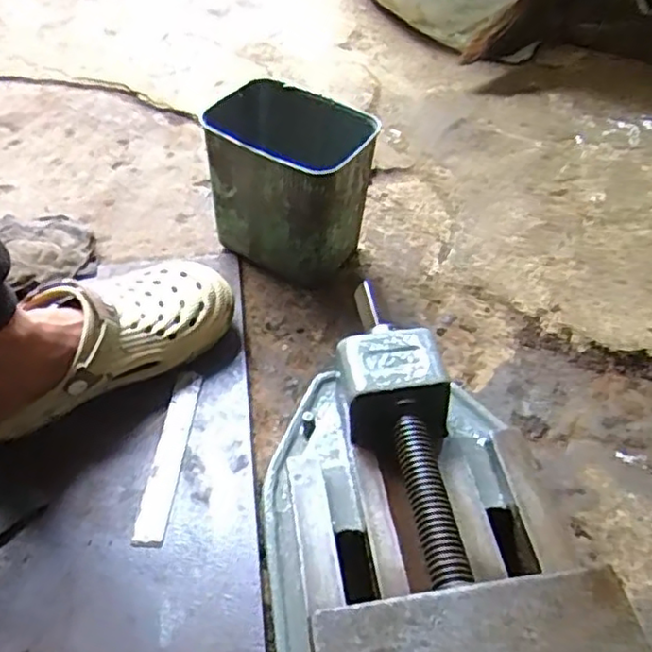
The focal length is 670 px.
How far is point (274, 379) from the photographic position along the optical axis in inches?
25.10

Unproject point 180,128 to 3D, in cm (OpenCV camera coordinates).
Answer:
(-20.9, -28.4, 95.9)

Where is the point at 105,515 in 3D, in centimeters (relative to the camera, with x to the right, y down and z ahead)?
(-17.5, 15.0, 52.8)

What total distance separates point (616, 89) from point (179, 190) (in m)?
0.666

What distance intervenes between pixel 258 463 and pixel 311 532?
0.140 meters

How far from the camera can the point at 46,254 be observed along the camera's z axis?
73.8 cm

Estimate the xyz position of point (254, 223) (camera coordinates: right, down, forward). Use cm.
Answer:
(-7.5, -10.8, 69.9)

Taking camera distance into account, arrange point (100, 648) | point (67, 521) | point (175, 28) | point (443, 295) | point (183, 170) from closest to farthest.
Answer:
1. point (100, 648)
2. point (67, 521)
3. point (443, 295)
4. point (183, 170)
5. point (175, 28)

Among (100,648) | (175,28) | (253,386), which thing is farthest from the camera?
(175,28)

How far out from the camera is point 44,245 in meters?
0.754

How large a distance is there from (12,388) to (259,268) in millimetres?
305

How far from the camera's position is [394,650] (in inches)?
13.92

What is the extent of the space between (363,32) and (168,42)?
34.4cm

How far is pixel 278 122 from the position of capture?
0.709 metres

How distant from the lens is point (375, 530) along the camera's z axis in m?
0.448

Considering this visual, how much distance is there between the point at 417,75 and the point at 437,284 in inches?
18.48

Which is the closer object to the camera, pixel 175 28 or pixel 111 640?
pixel 111 640

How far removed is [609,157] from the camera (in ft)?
2.805

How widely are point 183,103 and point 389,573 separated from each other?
2.680 feet

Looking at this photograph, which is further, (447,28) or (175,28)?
(175,28)

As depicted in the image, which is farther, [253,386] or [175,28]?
[175,28]

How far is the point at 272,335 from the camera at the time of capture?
67.6 cm

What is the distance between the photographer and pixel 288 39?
1135mm
